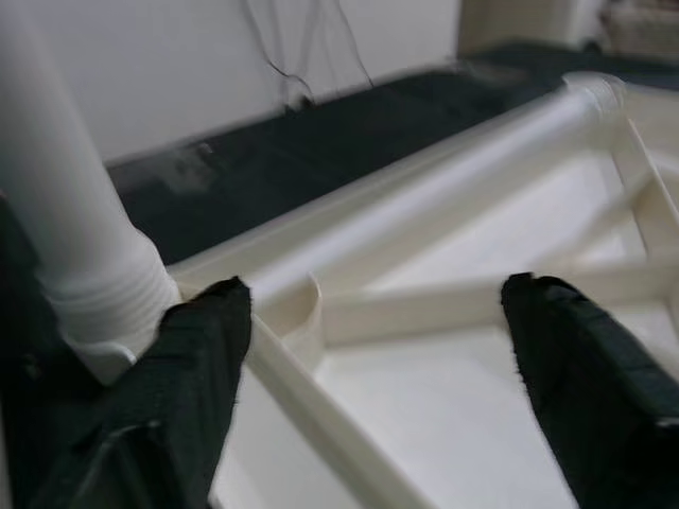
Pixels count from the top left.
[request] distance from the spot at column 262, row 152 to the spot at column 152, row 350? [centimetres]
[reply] 44.5
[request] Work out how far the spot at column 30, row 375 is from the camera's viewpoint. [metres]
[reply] 0.240
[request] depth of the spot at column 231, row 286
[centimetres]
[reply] 9.7
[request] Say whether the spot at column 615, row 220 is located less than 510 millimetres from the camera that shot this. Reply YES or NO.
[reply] YES.
